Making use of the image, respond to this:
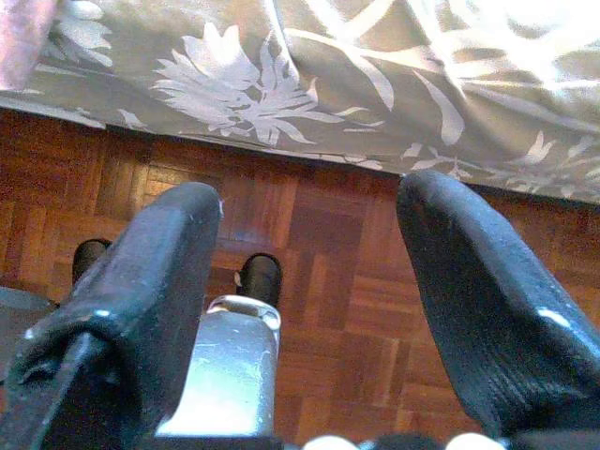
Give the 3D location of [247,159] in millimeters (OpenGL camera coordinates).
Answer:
(-85, 107, -654)

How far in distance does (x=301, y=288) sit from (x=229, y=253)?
0.144 meters

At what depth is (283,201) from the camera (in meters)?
0.664

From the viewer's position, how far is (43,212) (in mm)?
628

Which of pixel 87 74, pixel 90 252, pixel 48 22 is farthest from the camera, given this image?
pixel 90 252

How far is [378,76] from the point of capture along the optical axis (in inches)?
11.14

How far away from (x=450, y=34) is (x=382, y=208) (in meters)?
0.439

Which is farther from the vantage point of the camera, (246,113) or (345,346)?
(345,346)

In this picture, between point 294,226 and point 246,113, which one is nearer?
point 246,113

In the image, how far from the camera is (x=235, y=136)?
42.5cm

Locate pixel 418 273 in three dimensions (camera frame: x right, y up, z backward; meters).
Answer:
(0.030, -0.013, -0.091)

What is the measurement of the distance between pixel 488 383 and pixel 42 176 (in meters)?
0.733

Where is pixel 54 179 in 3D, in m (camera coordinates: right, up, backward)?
(-0.407, 0.070, -0.628)

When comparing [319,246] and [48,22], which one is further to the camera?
[319,246]

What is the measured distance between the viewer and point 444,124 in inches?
13.17

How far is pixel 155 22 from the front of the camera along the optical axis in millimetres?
252

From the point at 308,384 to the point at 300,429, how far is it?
88 mm

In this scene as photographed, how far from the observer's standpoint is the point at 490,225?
6.8 centimetres

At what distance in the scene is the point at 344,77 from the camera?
287 mm

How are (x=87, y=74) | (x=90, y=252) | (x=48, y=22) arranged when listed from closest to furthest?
(x=48, y=22) → (x=87, y=74) → (x=90, y=252)

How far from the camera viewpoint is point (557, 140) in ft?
1.134

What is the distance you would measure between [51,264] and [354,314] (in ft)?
1.758

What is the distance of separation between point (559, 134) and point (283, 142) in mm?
273
